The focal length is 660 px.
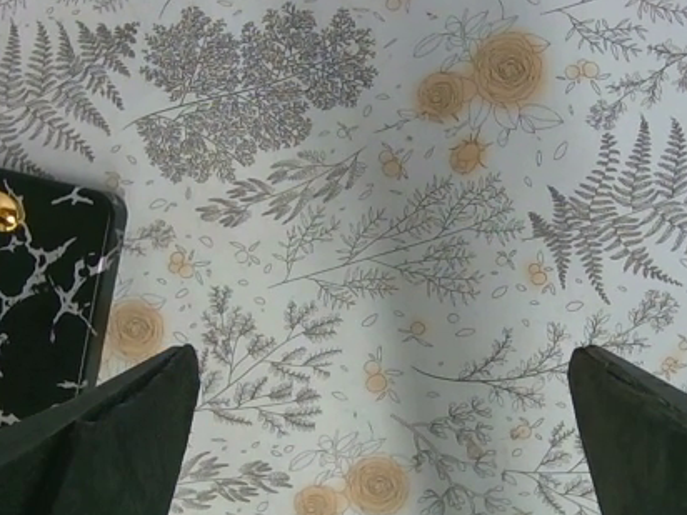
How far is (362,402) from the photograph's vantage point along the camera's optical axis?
0.402 meters

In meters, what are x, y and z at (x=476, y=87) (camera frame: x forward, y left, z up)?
(0.384, -0.079, 0.101)

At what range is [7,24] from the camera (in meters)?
0.425

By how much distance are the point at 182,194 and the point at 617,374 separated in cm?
33.8

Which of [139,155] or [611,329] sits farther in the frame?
[139,155]

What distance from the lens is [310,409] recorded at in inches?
16.03

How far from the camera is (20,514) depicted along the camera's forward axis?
0.265 feet

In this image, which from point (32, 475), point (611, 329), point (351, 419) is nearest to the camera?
point (32, 475)

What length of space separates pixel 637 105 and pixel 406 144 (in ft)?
0.450

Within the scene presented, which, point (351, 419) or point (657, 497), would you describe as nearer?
point (657, 497)

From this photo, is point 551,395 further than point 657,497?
Yes

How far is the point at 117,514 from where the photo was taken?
0.108 m

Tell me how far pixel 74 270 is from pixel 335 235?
0.160 metres

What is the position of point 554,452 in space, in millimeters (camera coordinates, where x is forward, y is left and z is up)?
(386, -129, -119)

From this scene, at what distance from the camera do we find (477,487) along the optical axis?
1.292 feet

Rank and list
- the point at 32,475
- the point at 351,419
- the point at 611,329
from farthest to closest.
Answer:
the point at 351,419 → the point at 611,329 → the point at 32,475

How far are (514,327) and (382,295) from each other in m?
0.082

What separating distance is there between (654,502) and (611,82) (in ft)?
1.071

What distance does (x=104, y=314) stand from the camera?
1.362 ft

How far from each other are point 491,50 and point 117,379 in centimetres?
32.5

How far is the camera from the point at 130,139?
0.417 m

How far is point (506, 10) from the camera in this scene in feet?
1.247

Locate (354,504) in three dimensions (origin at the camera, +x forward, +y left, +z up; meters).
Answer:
(0.406, -0.007, -0.155)
